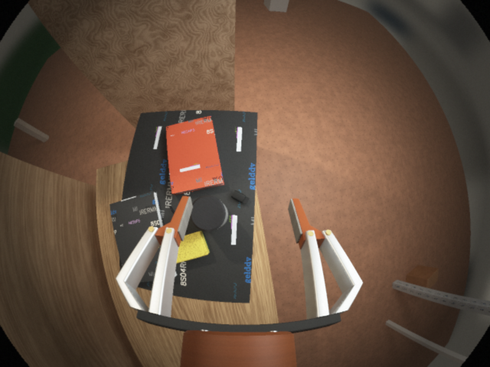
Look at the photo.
1. How far is the plug from my fingertips in centimetres?
The Euclidean distance from the gripper fingertips to the plug is 29.1 cm.
2. how far forward must the claw go to be level with the book near (x=135, y=225)
(in centimetres)
The gripper's remaining advance to be level with the book near (x=135, y=225) is 14.3 cm.
3. How far in the gripper's pointing direction does the can lie beyond the fingertips in centimetres?
The gripper's remaining advance to be level with the can is 12.2 cm.
